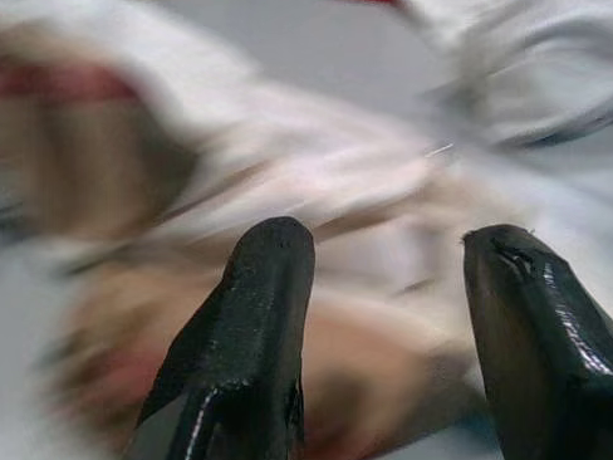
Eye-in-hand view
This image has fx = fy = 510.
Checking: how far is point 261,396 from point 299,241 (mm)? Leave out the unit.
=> 35
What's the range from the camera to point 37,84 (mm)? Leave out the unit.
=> 196
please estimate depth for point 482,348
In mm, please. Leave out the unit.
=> 89
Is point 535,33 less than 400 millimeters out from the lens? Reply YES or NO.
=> YES
